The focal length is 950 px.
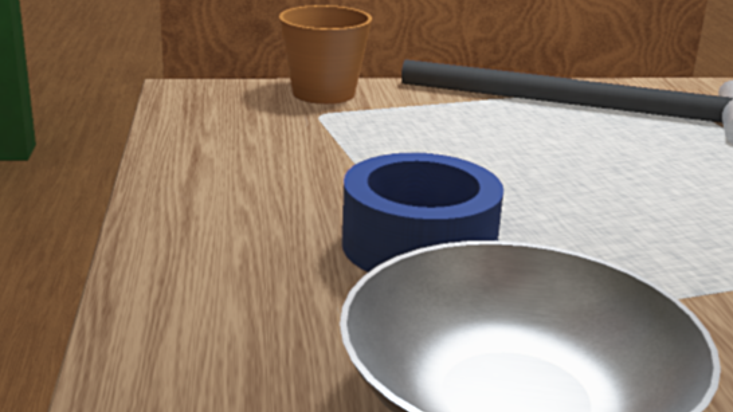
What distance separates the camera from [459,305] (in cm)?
56.0

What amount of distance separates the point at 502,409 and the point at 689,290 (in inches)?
7.65

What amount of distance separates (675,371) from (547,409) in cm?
6.9

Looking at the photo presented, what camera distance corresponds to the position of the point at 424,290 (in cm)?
55.6

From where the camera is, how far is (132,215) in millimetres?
685

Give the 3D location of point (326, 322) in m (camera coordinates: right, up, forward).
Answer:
(-0.024, -0.070, 0.569)

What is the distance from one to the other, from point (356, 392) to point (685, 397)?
0.543 ft

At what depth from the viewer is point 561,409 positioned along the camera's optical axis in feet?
1.631

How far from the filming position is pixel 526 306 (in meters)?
0.563

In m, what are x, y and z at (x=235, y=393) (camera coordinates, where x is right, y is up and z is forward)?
(-0.069, -0.100, 0.503)

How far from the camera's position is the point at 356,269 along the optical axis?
629 mm

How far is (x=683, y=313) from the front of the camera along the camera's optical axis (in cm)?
51.1

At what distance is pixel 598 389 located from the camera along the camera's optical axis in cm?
51.4

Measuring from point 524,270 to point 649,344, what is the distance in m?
0.085

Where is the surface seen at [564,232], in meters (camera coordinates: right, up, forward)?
(0.142, -0.019, 0.689)

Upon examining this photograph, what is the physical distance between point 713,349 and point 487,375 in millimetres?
116

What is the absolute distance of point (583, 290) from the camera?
558 millimetres
